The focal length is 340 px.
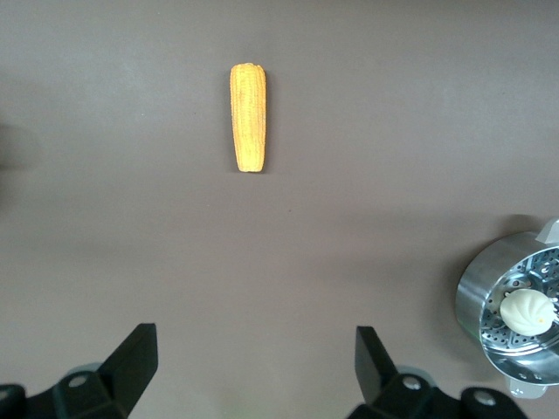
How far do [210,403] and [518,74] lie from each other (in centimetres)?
77.5

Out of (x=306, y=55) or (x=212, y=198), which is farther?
(x=212, y=198)

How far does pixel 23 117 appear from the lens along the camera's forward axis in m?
0.524

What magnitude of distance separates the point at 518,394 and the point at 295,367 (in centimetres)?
38.6

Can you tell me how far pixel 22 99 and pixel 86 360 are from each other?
46.1 centimetres

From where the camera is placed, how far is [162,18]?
1.622 feet

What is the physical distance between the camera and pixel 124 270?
1.905 feet

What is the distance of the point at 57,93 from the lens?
1.696 feet

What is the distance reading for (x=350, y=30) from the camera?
0.499m

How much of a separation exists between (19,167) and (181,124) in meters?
0.275

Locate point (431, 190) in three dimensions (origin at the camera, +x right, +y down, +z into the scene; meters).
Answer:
(0.246, -0.033, 0.553)

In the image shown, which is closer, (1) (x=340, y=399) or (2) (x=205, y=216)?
(2) (x=205, y=216)

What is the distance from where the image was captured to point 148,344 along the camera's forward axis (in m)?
0.143

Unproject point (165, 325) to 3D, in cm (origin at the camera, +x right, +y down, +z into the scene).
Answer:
(-20.9, 20.5, 60.4)

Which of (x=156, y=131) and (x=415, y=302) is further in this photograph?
(x=415, y=302)

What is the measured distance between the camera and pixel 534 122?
529mm

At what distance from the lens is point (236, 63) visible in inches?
20.02

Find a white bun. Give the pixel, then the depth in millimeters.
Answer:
(527,312), 550 millimeters
